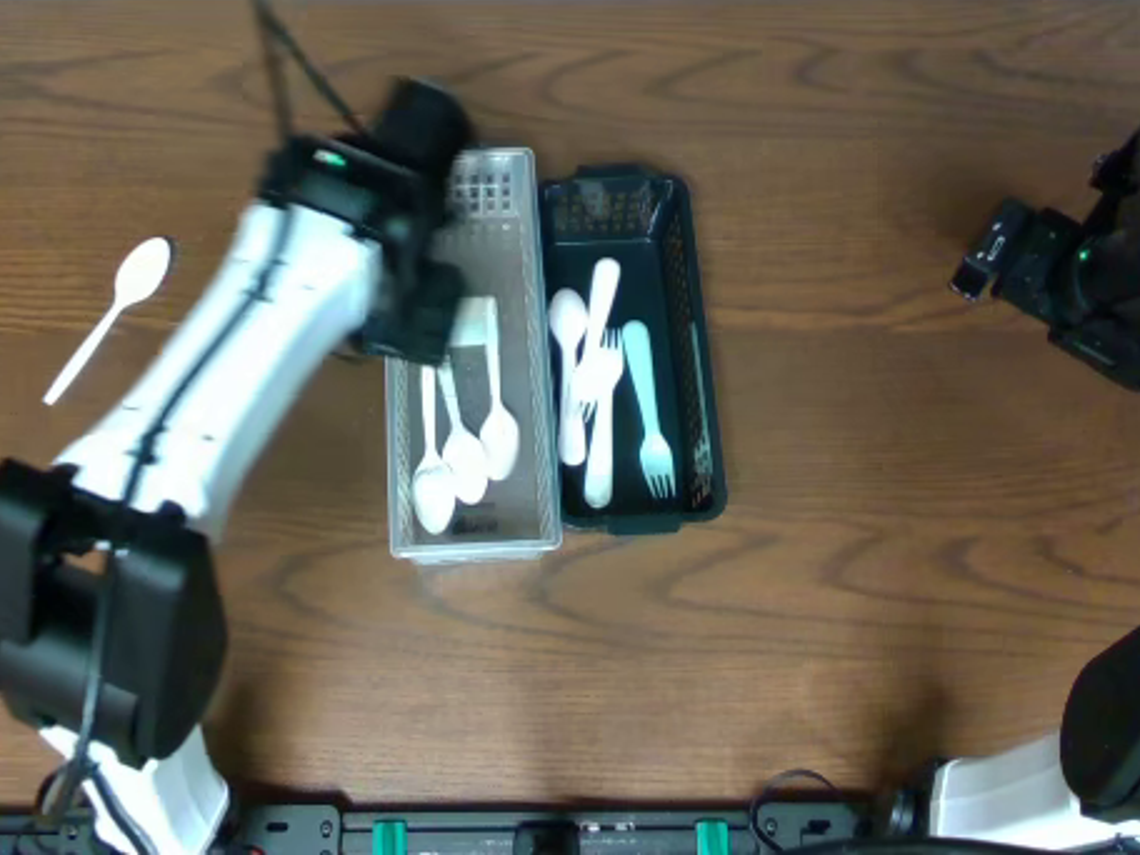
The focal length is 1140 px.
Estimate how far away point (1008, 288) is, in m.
0.709
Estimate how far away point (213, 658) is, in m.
0.509
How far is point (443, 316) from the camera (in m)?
0.742
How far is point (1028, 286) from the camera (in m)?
0.709
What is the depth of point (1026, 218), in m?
0.732
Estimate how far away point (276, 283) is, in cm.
52.1
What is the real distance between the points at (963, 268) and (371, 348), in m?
0.387
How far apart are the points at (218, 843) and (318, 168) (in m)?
0.413
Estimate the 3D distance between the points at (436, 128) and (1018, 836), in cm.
48.8
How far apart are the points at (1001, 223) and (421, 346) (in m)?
0.380
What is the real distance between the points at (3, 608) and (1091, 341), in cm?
63.3
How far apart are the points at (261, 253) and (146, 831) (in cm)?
31.4
